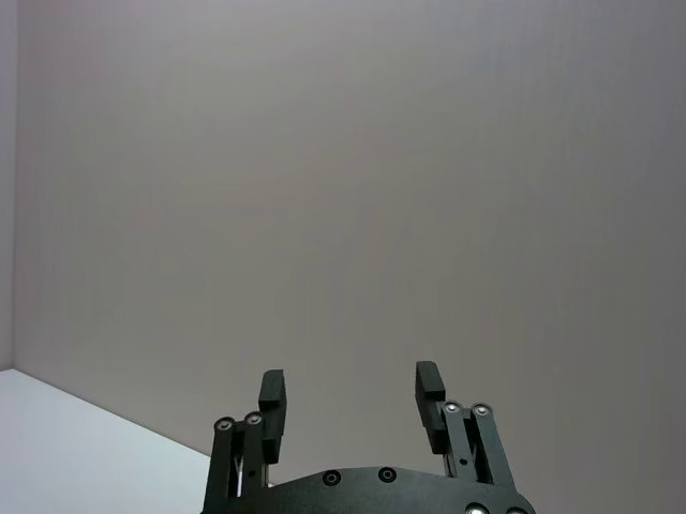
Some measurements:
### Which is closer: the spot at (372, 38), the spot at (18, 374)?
The spot at (372, 38)

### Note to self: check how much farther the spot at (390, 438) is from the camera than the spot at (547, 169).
7.4cm

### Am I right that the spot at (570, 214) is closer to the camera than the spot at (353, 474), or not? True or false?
False

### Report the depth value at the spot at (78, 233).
61.6cm

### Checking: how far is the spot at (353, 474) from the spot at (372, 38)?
39.5cm

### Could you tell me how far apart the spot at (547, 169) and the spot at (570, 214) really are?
4.0cm

